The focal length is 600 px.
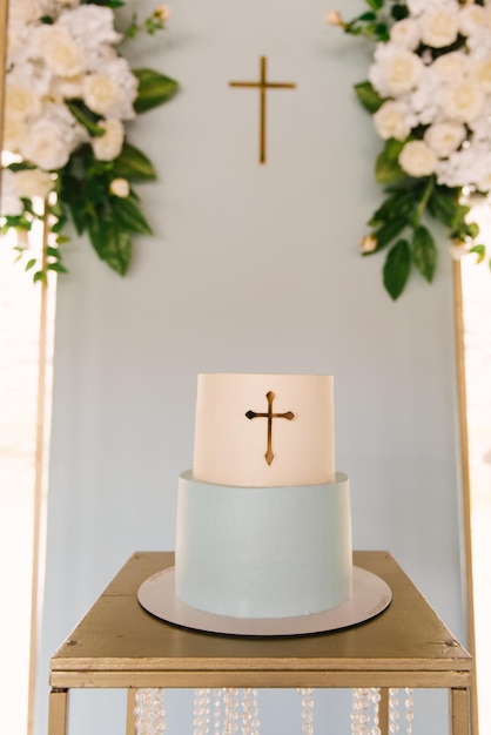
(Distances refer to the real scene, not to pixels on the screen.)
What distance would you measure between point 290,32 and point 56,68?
21.4 inches

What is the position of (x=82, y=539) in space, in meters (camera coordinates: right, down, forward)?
(-0.35, 0.37, 1.27)

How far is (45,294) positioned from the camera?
128 cm

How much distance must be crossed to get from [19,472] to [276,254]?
2.41 ft

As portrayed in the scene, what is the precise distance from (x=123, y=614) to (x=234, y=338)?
2.33ft

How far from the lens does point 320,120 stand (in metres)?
1.36

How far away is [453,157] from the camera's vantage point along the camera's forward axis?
4.12ft

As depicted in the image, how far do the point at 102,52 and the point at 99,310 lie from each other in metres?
0.54

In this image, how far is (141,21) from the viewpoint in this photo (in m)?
1.36

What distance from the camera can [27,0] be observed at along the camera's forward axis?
1.18 meters

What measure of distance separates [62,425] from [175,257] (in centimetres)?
44

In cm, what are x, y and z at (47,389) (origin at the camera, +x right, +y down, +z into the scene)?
(-43, 5, 129)

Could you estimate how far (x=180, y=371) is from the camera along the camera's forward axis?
1311 millimetres

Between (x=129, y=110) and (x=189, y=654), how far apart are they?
3.59ft

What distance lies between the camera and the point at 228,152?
1.35 m

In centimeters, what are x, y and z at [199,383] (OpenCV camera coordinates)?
(-6, 2, 81)

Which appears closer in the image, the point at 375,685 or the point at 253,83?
the point at 375,685

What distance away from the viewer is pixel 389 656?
0.62 meters

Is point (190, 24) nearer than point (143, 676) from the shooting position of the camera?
No

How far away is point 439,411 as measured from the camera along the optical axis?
130 centimetres
